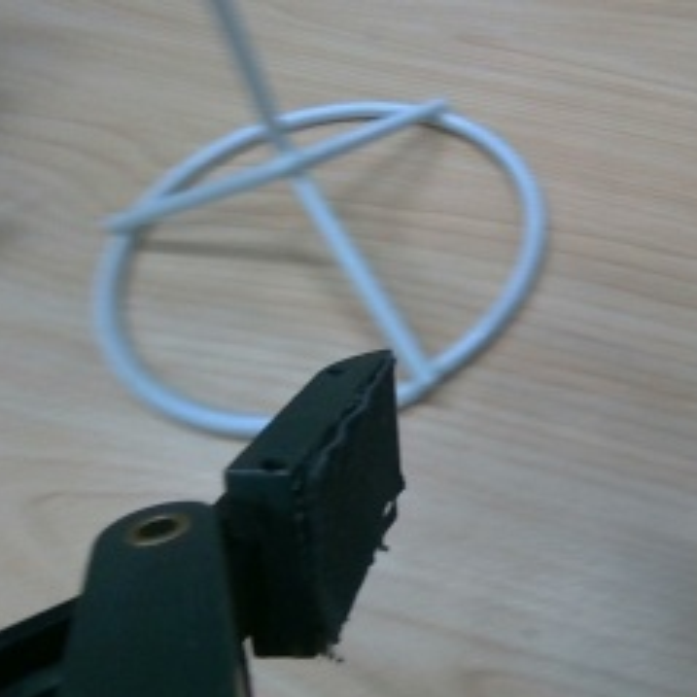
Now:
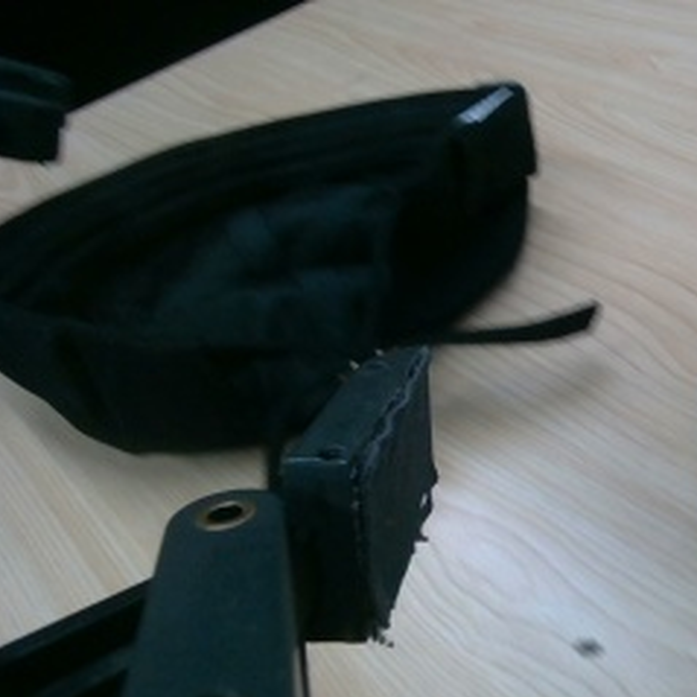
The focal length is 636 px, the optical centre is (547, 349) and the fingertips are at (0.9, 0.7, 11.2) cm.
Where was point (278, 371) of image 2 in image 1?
out of view
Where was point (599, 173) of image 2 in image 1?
[59, 41]
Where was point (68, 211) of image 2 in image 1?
out of view
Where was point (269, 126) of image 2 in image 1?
out of view
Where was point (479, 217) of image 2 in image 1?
out of view
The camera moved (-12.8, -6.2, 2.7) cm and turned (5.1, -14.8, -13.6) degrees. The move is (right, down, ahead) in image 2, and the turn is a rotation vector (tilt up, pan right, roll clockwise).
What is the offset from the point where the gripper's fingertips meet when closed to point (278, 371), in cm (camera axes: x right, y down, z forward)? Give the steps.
In image 1: out of view, so can't triangulate
Estimated depth: about 21.3 cm
Right of the camera = (x - centre x) * depth / focal length = (278 - 547) * 21.3 / 636 = -9.0 cm
Down from the camera = (y - centre y) * depth / focal length = (371 - 349) * 21.3 / 636 = 0.7 cm
Offset = (right, down, depth) - fingertips = (-9.0, 0.7, 21.3) - (0.9, 0.7, 11.2) = (-9.9, 0.0, 10.1) cm
Between the fingers? no
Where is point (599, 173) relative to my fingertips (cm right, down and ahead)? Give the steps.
In image 1: (59, 41)
Lens distortion: small
Corrected for the turn = (59, 41) rotated by (-5.1, 14.8, 13.6) degrees = (355, 71)
Shift in x = 355 - 599 = -244 px
Pixels from centre = 355 - 547 = -192 px
Depth = (focal length * move right - pixels from centre * move ahead) / shift = (636 * (-12.8) - (-192) * 2.7) / (-244) = (-8140.8 - (-518.4)) / (-244) = -7622.4 / (-244) = 31.2 cm
Right of the camera = (x - centre x) * depth / focal length = (599 - 547) * 31.2 / 636 = 2.6 cm
Down from the camera = (y - centre y) * depth / focal length = (173 - 349) * 31.2 / 636 = -8.6 cm
Offset = (right, down, depth) - fingertips = (2.6, -8.6, 31.2) - (0.9, 0.7, 11.2) = (1.7, -9.3, 20.0) cm
Between the fingers? no
